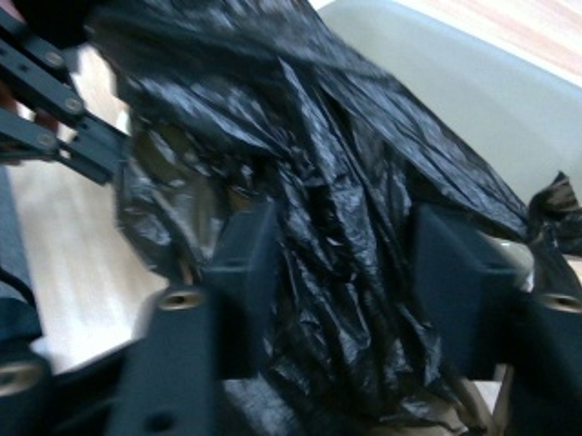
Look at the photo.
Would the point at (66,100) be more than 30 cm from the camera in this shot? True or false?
False
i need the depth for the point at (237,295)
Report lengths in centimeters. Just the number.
7.3
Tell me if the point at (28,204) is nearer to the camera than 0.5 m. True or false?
True
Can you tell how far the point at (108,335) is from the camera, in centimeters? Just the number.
27.5
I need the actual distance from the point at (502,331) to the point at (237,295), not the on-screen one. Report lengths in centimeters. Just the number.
5.0
